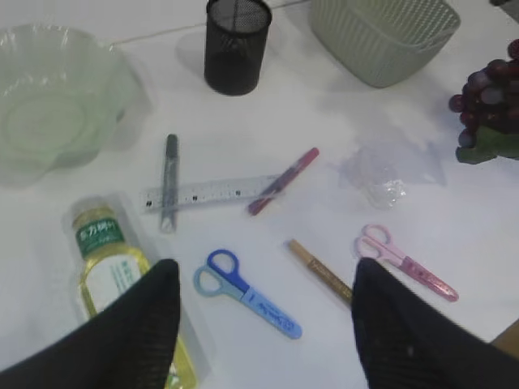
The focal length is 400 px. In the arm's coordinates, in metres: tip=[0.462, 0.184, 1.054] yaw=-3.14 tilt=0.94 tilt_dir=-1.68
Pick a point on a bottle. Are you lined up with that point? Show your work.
Bottle: at (116, 265)
Going straight down, the gripper lands at: (210, 385)
Gap right in the image ≈ -0.092 m
Gap up in the image ≈ 0.085 m
Image right, in the arm's axes = (cos(yaw), sin(yaw)) = (cos(-3.14), sin(-3.14)) = (-1.000, -0.002)
Image up, in the arm's axes = (-sin(yaw), cos(yaw)) = (0.002, -1.000)
Move = gap right · image right + gap up · image up = -0.092 · (-1.000, -0.002) + 0.085 · (0.002, -1.000) = (0.092, -0.085) m
Goal = tip + move = (0.462, 0.184) + (0.092, -0.085) = (0.554, 0.099) m
Length of the move = √(0.092² + (-0.085)²) = 0.125 m
Lined up (within 0.02 m)? 0.125 ≥ 0.02, so no
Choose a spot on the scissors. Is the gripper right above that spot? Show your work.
Scissors: at (233, 285)
Going straight down, the gripper lands at: (210, 385)
Gap right in the image ≈ 0.015 m
Gap up in the image ≈ 0.090 m
Image right, in the arm's axes = (cos(yaw), sin(yaw)) = (cos(-3.14), sin(-3.14)) = (-1.000, -0.002)
Image up, in the arm's axes = (-sin(yaw), cos(yaw)) = (0.002, -1.000)
Move = gap right · image right + gap up · image up = 0.015 · (-1.000, -0.002) + 0.090 · (0.002, -1.000) = (-0.015, -0.090) m
Goal = tip + move = (0.462, 0.184) + (-0.015, -0.090) = (0.447, 0.094) m
Length of the move = √((-0.015)² + (-0.090)²) = 0.091 m
Lined up (within 0.02 m)? 0.091 ≥ 0.02, so no
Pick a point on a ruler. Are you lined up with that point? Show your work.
Ruler: at (224, 190)
Going straight down, the gripper lands at: (210, 385)
Gap right in the image ≈ -0.001 m
Gap up in the image ≈ 0.205 m
Image right, in the arm's axes = (cos(yaw), sin(yaw)) = (cos(-3.14), sin(-3.14)) = (-1.000, -0.002)
Image up, in the arm's axes = (-sin(yaw), cos(yaw)) = (0.002, -1.000)
Move = gap right · image right + gap up · image up = -0.001 · (-1.000, -0.002) + 0.205 · (0.002, -1.000) = (0.001, -0.205) m
Goal = tip + move = (0.462, 0.184) + (0.001, -0.205) = (0.463, -0.021) m
Length of the move = √(0.001² + (-0.205)²) = 0.205 m
Lined up (within 0.02 m)? 0.205 ≥ 0.02, so no
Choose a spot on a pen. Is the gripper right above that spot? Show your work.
Pen: at (287, 177)
Going straight down, the gripper lands at: (210, 385)
Gap right in the image ≈ 0.075 m
Gap up in the image ≈ 0.227 m
Image right, in the arm's axes = (cos(yaw), sin(yaw)) = (cos(-3.14), sin(-3.14)) = (-1.000, -0.002)
Image up, in the arm's axes = (-sin(yaw), cos(yaw)) = (0.002, -1.000)
Move = gap right · image right + gap up · image up = 0.075 · (-1.000, -0.002) + 0.227 · (0.002, -1.000) = (-0.075, -0.227) m
Goal = tip + move = (0.462, 0.184) + (-0.075, -0.227) = (0.387, -0.043) m
Length of the move = √((-0.075)² + (-0.227)²) = 0.239 m
Lined up (within 0.02 m)? 0.239 ≥ 0.02, so no
